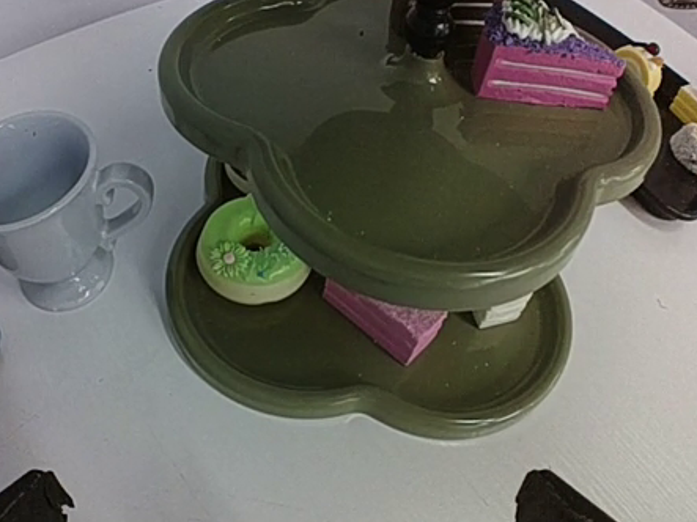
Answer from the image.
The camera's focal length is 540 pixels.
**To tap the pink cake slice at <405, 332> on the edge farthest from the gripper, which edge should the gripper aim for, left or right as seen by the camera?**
Right.

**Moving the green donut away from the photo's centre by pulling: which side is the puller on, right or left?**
Left.

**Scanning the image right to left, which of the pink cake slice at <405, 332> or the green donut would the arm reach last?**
The green donut.

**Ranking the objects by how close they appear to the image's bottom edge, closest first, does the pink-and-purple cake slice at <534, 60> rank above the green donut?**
No.

